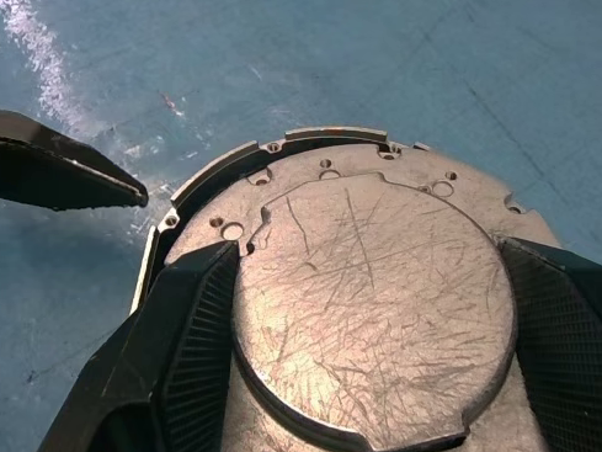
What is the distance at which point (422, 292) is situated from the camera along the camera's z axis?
93mm

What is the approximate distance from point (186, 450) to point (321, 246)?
0.152 feet

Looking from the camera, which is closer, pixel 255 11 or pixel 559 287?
pixel 559 287

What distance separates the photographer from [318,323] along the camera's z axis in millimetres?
92

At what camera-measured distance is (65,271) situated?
0.503 ft

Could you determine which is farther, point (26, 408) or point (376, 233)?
point (26, 408)

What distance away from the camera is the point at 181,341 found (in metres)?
0.071

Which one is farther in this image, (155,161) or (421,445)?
(155,161)

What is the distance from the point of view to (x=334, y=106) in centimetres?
18.1

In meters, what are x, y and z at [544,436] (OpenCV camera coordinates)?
(0.041, 0.036, 0.082)

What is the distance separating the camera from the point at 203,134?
0.579 ft

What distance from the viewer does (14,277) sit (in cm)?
15.2

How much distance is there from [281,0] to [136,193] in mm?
124

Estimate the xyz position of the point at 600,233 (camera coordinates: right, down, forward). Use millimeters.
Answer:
(98, 2, 155)

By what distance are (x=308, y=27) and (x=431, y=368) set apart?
160mm

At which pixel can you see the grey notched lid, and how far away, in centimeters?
(374,317), 9.1 centimeters

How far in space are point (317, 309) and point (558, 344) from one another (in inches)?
1.65

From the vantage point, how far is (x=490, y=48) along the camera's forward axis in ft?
0.629
